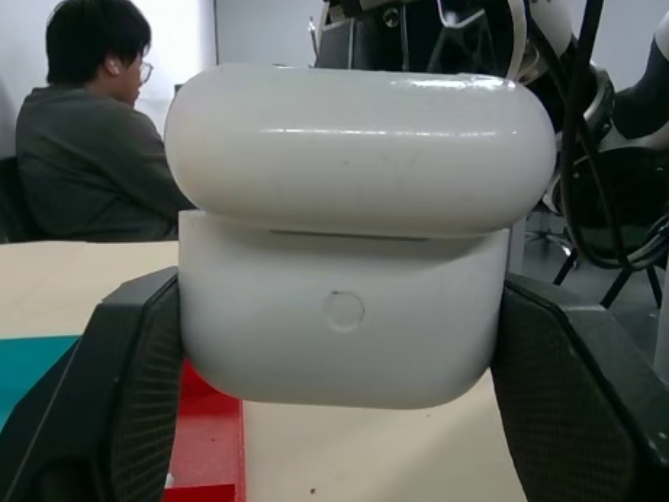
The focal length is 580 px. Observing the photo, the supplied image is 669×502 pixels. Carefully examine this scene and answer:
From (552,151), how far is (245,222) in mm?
44

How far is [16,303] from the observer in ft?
1.67

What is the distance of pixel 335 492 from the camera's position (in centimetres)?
27.6

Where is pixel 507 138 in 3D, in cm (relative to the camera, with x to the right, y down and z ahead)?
(2.3, -1.5, 7.7)

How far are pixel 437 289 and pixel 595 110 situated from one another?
29.5 cm

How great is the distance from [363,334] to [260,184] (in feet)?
0.09

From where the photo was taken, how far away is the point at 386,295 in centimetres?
8.4

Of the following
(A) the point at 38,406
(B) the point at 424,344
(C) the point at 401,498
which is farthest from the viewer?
(C) the point at 401,498

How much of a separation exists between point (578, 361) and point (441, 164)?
2.9cm

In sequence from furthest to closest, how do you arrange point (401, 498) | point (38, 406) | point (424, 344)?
point (401, 498) → point (424, 344) → point (38, 406)

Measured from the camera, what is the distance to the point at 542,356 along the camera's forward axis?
0.262 feet

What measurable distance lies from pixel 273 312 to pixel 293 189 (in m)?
0.02

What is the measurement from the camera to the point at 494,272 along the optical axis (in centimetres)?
8.8

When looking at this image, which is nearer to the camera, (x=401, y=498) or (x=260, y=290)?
(x=260, y=290)

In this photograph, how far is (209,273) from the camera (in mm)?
86

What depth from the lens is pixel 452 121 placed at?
0.08 meters

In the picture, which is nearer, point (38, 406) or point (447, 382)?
point (38, 406)

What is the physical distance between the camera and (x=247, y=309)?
0.277 ft

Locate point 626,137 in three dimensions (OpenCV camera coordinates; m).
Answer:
(0.176, -0.069, 0.358)

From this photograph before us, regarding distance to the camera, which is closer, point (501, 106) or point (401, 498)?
point (501, 106)

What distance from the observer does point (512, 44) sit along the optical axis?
203 millimetres

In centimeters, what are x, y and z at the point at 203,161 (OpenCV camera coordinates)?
(-1.8, -1.2, 7.6)

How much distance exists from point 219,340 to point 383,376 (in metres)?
0.03
